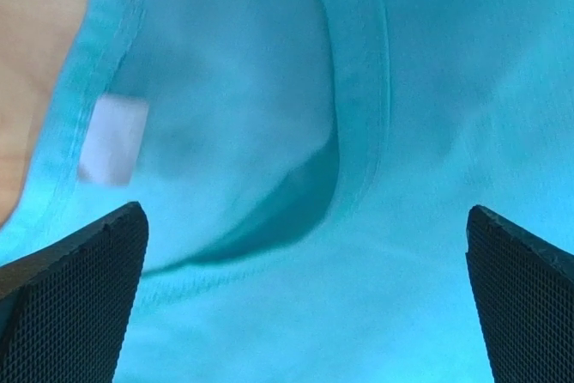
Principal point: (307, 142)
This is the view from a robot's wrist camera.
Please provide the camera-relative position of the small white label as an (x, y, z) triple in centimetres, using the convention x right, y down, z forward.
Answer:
(-5.2, -0.7, 15.2)
